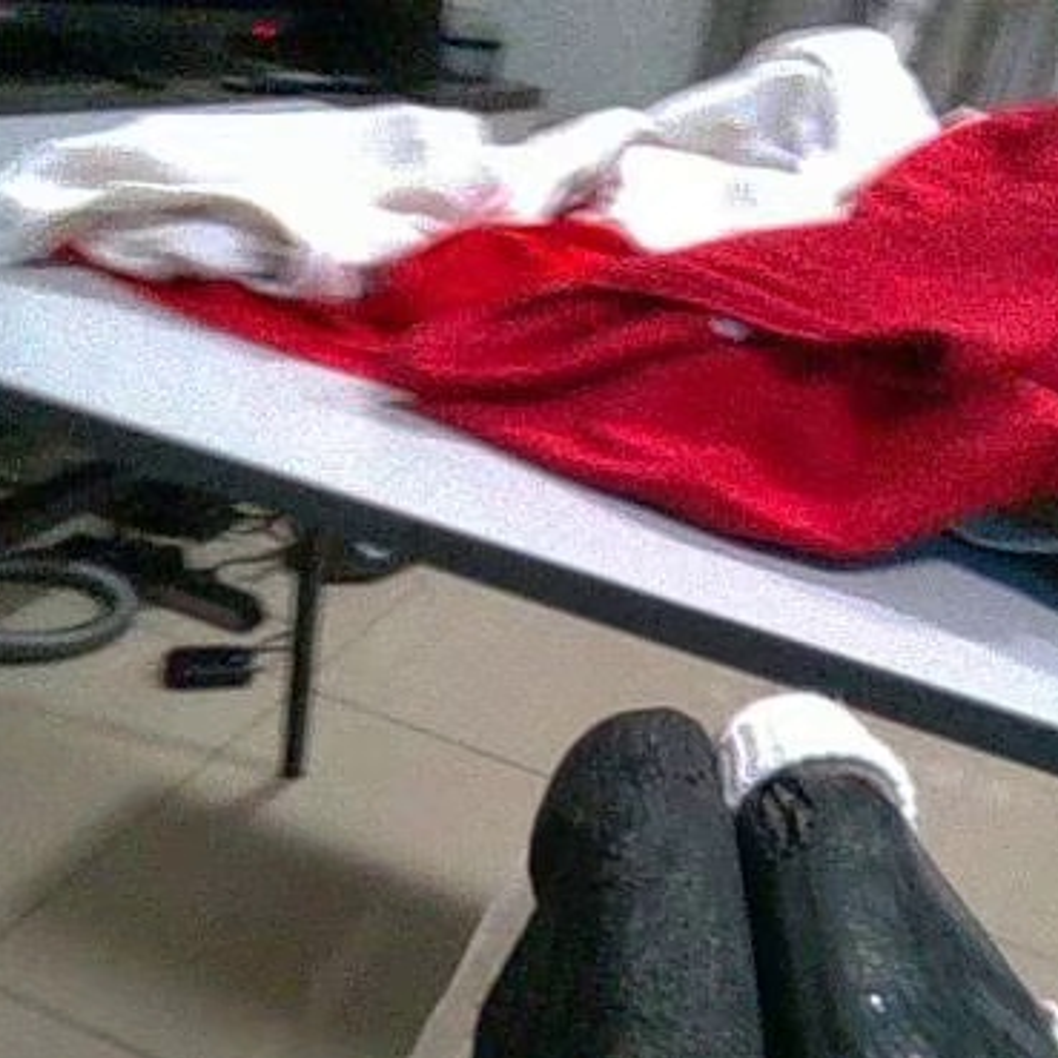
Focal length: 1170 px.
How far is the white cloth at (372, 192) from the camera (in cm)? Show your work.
Physical span ≈ 40.3 cm
Opposite edges: (14, 238), (933, 120)
Span in the image = √((933 − 14)² + (238 − 120)²) = 927 px
Distance from the camera = focal length × physical span / span in the image = 1170 × 40.3 / 927 = 50.9 cm
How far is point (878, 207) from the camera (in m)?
0.435
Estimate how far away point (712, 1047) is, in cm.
5.9
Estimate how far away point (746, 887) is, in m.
0.076
